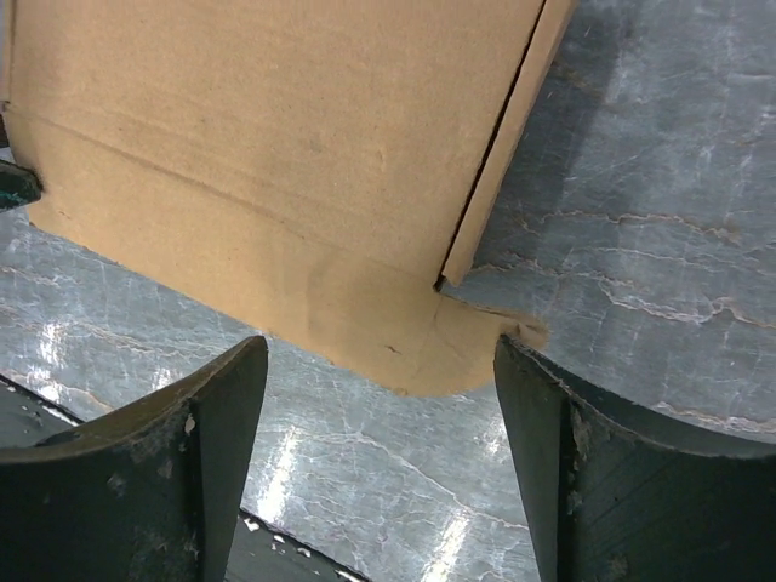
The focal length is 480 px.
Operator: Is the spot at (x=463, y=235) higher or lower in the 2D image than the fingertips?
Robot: higher
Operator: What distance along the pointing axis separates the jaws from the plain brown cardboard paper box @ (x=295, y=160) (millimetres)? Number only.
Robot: 42
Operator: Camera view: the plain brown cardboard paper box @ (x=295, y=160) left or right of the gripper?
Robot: left
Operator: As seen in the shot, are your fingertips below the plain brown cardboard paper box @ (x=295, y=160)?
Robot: yes
